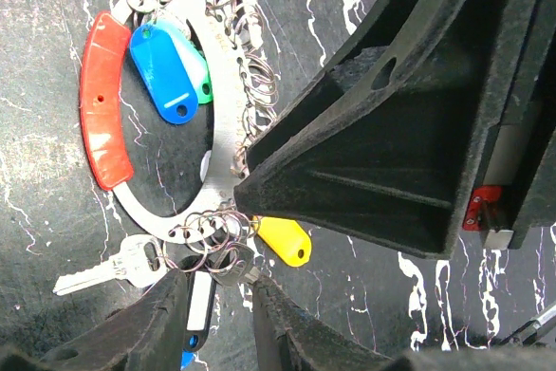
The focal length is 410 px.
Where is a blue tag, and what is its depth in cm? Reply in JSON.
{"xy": [152, 46], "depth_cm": 19.4}
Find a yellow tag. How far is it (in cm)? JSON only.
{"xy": [283, 234], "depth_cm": 23.7}
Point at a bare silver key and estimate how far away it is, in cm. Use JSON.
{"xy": [129, 266], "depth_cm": 19.7}
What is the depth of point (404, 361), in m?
0.034
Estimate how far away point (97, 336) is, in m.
0.087
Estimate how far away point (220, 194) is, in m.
0.224
